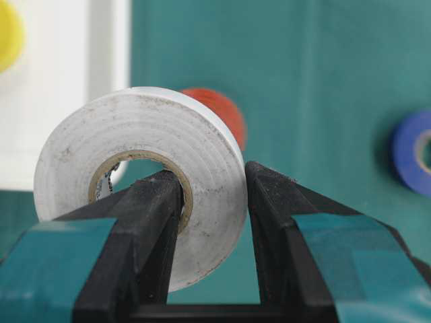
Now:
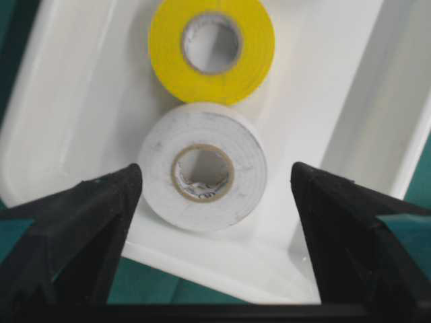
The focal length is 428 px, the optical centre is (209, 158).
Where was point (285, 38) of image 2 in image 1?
[33, 11]
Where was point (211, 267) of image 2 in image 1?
[14, 178]
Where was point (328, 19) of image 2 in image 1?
out of view
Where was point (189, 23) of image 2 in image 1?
out of view
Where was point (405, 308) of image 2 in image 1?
on the gripper
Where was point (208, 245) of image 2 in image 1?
[20, 170]
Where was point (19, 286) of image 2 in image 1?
on the gripper
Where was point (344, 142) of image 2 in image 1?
[98, 71]
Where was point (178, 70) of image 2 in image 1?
out of view
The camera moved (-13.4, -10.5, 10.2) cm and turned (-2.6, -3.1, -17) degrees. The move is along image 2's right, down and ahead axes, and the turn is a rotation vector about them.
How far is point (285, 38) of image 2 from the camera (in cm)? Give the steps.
Same point in image 1: (33, 11)
Lens distortion: small
With the camera's turn undone = (33, 11) rotated by (2.6, 3.1, 17) degrees = (109, -50)
Parallax in x = 109 − 285 = -176 px
Pixels from centre = 109 − 209 = -100 px
Depth = (focal length × move right − pixels from centre × move ahead) / parallax = (428 × (-13.4) − (-100) × 10.2) / (-176) = (-5735.2 − (-1020)) / (-176) = -4715.2 / (-176) = 26.8 cm
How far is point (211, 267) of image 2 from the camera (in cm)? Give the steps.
Same point in image 1: (14, 178)
Lens distortion: small
With the camera's turn undone = (14, 178) rotated by (2.6, 3.1, 17) degrees = (46, 105)
Parallax in x = 46 − 211 = -165 px
Pixels from centre = 46 − 209 = -163 px
Depth = (focal length × move right − pixels from centre × move ahead) / parallax = (428 × (-13.4) − (-163) × 10.2) / (-165) = (-5735.2 − (-1662.6)) / (-165) = -4072.6 / (-165) = 24.7 cm
